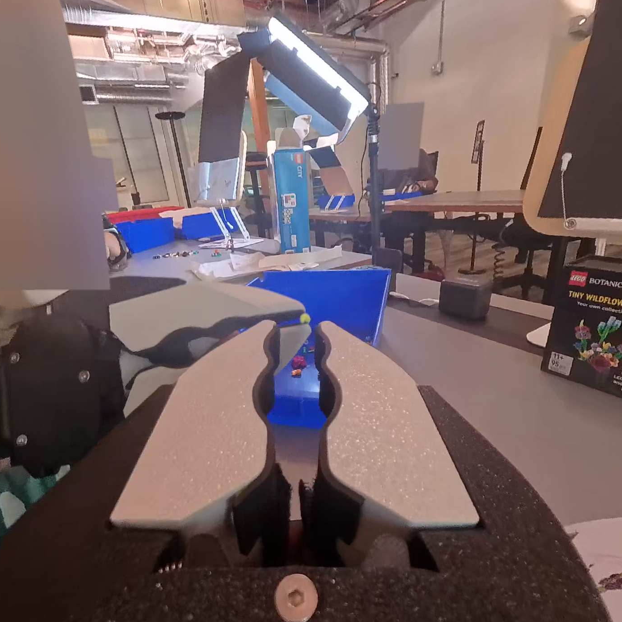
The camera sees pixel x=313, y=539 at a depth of 25.2 cm.
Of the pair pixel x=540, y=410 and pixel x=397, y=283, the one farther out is pixel x=397, y=283.
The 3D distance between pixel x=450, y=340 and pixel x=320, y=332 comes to 48.0 cm.
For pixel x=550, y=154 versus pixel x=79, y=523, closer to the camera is pixel x=79, y=523.
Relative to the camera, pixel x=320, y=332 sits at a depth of 12.0 cm.
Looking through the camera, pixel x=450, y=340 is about 55.1 cm away.
